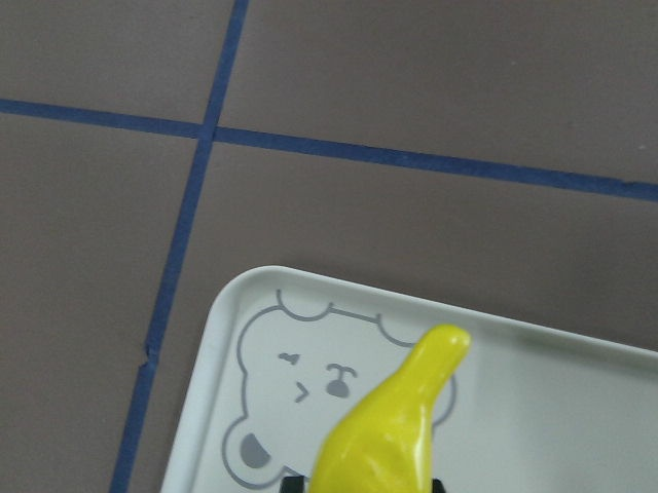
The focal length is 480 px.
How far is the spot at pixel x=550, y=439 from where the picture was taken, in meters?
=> Its depth is about 0.225 meters.
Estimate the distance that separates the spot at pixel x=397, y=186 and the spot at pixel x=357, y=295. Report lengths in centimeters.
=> It's about 6.7 centimeters.
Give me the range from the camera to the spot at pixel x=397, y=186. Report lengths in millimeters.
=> Maybe 269 millimeters.
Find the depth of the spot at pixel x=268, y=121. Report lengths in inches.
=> 11.4 inches, roughly.
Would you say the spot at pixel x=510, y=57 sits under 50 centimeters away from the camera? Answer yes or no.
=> Yes.
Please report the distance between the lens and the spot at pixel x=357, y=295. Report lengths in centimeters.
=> Roughly 25.0 centimeters from the viewpoint.
